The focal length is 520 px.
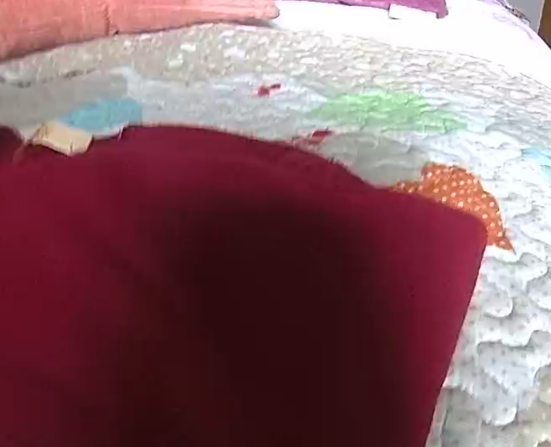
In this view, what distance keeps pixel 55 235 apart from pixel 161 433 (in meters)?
0.08

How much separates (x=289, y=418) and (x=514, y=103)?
1.045 feet

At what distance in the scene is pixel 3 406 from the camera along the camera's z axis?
12.0cm

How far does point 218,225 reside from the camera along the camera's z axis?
0.16 metres

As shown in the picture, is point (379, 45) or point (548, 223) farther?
point (379, 45)

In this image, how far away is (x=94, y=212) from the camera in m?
0.17

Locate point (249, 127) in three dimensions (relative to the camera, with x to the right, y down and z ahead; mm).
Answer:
(-13, -54, 288)

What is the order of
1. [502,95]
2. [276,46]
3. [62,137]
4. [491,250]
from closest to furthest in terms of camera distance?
[491,250] → [62,137] → [502,95] → [276,46]

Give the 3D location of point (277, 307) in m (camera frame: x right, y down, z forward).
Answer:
(0.001, 0.023, 0.141)

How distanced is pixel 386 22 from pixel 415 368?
0.46 m

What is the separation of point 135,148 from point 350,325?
0.12 m

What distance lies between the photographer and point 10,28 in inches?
15.31

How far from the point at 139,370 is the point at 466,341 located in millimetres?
111

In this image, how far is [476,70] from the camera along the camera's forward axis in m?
0.40

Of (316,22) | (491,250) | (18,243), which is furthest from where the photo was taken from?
(316,22)

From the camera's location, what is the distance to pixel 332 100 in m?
0.32

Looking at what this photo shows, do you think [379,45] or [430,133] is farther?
[379,45]

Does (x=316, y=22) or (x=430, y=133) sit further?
(x=316, y=22)

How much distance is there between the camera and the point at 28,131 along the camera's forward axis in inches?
11.78

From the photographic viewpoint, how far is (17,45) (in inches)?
15.97

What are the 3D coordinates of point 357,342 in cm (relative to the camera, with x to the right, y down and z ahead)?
(2.2, 3.1, 13.5)

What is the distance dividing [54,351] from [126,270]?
33mm

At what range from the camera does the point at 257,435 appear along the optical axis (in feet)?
0.38
